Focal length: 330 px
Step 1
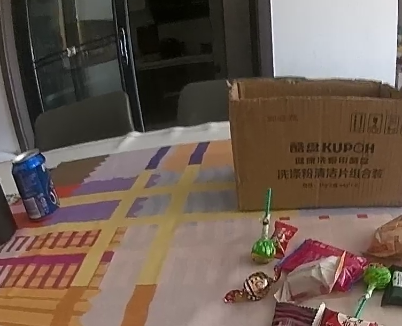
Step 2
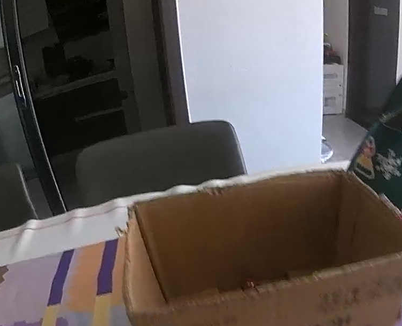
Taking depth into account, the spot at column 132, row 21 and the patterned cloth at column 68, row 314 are 138.3 cm apart.
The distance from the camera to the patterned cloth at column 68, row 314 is 40.5 cm.
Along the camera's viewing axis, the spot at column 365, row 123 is 322.7 cm out.
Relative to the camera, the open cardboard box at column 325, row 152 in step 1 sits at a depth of 37.4 cm.
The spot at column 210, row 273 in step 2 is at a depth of 37.5 cm.
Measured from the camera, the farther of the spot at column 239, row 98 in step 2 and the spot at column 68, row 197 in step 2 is the spot at column 68, row 197 in step 2.
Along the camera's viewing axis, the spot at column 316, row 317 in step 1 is 23.0 cm out.
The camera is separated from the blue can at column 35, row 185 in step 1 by 50.0 cm.
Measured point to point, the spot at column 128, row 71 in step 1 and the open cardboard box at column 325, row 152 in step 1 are 156.8 cm apart.
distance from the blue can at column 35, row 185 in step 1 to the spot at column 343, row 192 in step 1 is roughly 47.0 cm
